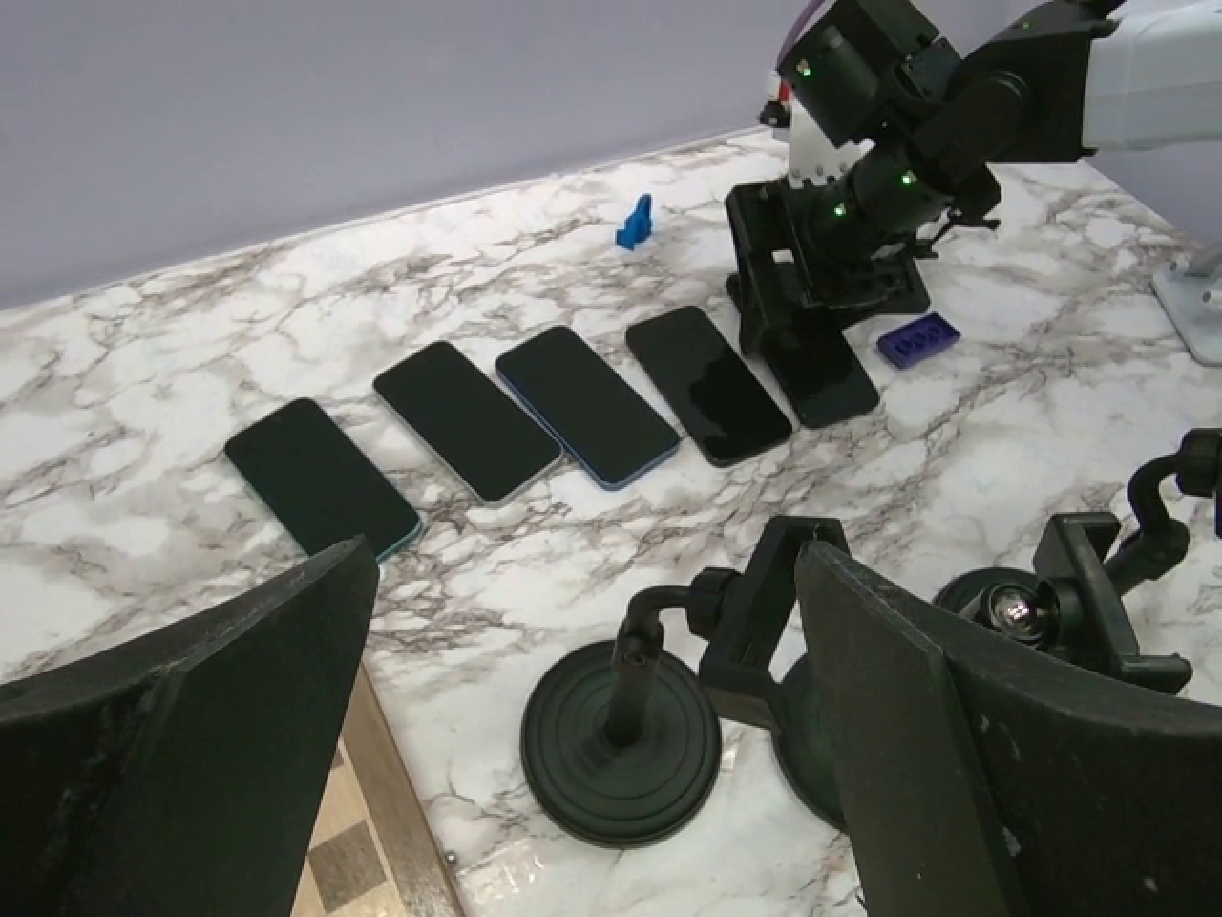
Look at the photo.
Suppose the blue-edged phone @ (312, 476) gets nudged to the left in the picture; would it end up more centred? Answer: no
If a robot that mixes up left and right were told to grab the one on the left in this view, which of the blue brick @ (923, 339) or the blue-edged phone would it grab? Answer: the blue brick
